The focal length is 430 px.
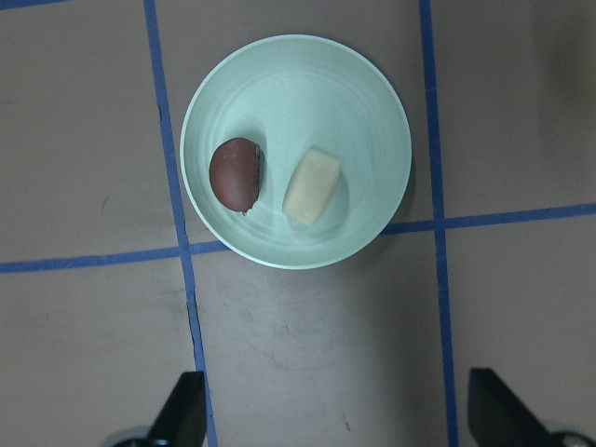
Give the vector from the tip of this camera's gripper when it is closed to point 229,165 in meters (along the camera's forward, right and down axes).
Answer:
(0.198, -0.072, -0.106)

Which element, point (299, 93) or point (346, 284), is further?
point (346, 284)

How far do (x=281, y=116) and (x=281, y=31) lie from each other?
0.074 meters

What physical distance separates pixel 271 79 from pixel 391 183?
0.142m

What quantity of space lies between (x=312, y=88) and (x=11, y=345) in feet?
1.293

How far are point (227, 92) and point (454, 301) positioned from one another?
0.286 metres

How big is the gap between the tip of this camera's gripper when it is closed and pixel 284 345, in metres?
0.272

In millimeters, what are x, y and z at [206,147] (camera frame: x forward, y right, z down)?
(392, -87, -68)

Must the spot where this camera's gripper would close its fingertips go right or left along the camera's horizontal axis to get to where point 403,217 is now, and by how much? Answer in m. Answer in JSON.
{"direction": "right", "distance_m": 0.083}

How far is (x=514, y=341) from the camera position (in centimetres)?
41.4

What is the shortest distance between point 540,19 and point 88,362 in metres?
0.534

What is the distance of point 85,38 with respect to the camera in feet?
1.275

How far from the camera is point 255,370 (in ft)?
1.407

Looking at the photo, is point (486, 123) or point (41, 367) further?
point (41, 367)

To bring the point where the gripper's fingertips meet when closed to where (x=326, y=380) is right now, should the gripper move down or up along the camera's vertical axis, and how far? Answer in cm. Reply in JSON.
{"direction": "down", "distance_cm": 9.8}

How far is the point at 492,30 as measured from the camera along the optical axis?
0.375 m

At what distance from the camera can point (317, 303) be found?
16.41 inches

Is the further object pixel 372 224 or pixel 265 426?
pixel 265 426

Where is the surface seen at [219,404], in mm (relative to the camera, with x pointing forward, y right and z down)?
(435, -84, 184)

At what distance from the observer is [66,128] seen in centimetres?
40.1

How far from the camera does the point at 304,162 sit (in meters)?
0.369

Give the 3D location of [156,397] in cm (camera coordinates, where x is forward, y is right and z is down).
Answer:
(43.7, -14.7, 17.7)

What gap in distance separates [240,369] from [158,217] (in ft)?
0.557

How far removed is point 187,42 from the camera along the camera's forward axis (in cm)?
38.6

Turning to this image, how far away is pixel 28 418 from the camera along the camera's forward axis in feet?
1.463
